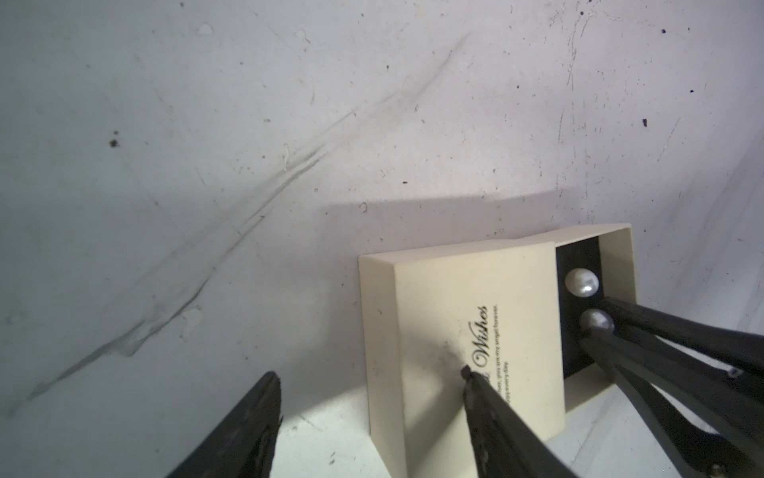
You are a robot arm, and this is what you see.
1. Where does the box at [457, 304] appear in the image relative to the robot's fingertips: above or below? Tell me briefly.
The box at [457, 304] appears above the robot's fingertips in the image.
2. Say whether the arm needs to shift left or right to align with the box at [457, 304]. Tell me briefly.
Right!
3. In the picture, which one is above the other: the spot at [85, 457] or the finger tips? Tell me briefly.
In the picture, the finger tips are above the spot at [85, 457].
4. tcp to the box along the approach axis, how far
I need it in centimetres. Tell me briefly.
Around 1.6 cm to go.
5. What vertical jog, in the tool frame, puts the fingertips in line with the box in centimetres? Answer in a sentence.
Moving 2.2 cm up aligns it.
